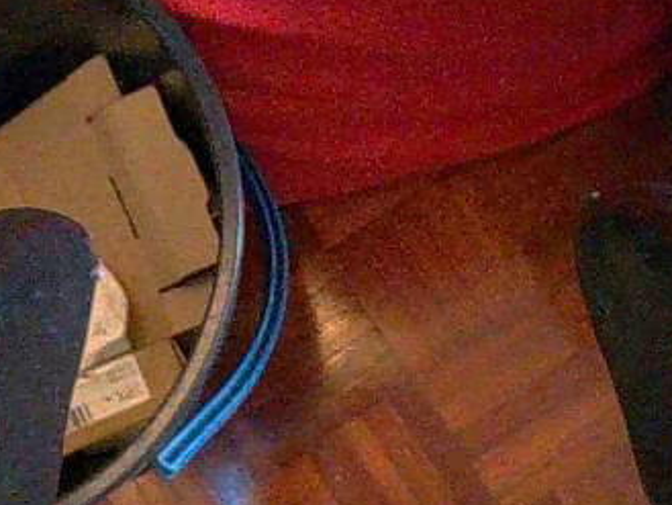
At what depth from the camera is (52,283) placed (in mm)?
84

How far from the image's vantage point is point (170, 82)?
0.401 m

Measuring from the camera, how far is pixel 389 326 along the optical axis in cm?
62.0

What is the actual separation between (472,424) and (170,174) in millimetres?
310

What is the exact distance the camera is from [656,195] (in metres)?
0.088

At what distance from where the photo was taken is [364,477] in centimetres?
60.0

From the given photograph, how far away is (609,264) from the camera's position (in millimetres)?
94

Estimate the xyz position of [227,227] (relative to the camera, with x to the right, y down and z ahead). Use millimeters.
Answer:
(-49, -10, 366)

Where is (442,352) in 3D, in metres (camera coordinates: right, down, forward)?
(0.079, 0.076, 0.616)

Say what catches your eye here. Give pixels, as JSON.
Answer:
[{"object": "blue strip", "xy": [260, 350]}]

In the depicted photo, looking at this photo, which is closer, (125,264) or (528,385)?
(125,264)

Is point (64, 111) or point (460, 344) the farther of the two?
point (460, 344)

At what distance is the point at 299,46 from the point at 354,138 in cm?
10.4

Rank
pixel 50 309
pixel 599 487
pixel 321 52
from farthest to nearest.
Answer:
pixel 599 487
pixel 321 52
pixel 50 309

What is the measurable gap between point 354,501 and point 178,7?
0.379m

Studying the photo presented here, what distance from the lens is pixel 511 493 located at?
59.5cm

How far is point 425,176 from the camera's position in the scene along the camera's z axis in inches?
24.96

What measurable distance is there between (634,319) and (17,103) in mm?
438
